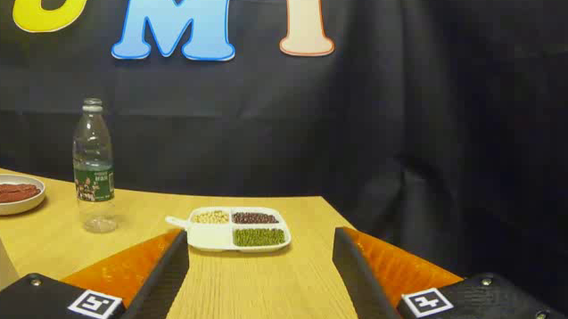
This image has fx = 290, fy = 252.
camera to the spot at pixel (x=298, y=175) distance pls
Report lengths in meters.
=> 0.882
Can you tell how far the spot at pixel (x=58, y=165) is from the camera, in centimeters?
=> 64.2
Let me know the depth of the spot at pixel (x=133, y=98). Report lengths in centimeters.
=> 69.5
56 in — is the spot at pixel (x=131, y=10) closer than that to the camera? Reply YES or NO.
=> YES.
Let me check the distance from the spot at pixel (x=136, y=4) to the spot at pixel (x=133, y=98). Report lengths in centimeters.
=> 32.0
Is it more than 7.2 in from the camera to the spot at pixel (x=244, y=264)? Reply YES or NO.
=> YES.
